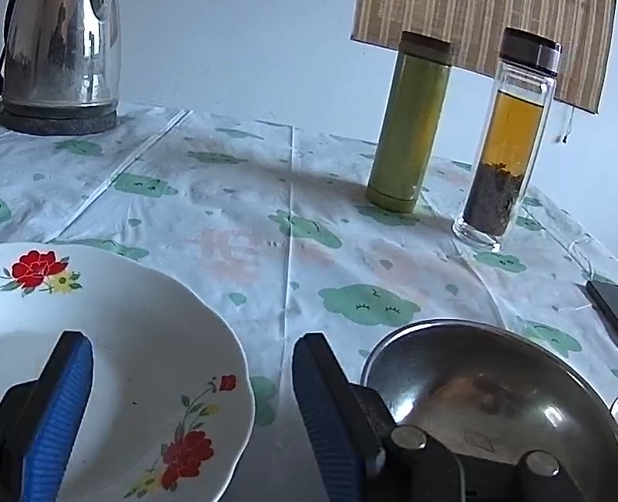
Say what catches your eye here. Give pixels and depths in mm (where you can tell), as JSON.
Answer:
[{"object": "green flask", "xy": [407, 120], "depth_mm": 473}, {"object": "electric kettle", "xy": [61, 42], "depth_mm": 469}, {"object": "steel bowl", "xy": [496, 408], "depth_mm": 202}, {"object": "glass tea bottle", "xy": [508, 143]}]

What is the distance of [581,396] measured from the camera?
0.193 metres

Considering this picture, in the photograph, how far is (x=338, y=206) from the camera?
475 mm

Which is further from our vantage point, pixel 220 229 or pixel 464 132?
pixel 464 132

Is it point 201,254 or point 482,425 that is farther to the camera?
point 201,254

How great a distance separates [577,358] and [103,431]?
0.336 metres

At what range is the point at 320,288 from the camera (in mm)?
335

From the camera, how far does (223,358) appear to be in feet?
0.622

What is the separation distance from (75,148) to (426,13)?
1600 millimetres

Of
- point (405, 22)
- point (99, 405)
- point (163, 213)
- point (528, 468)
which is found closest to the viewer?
point (528, 468)

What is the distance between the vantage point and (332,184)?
1.748 feet

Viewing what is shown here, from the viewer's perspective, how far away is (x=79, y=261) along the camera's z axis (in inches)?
8.69

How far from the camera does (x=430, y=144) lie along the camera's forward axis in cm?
48.9

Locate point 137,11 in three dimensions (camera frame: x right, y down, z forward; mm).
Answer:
(-607, -905, 1549)

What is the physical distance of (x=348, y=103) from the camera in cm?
176.6

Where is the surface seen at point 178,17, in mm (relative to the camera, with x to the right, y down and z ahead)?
(-449, -866, 1573)

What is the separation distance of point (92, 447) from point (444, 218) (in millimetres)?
445

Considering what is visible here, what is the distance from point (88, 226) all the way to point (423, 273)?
268mm
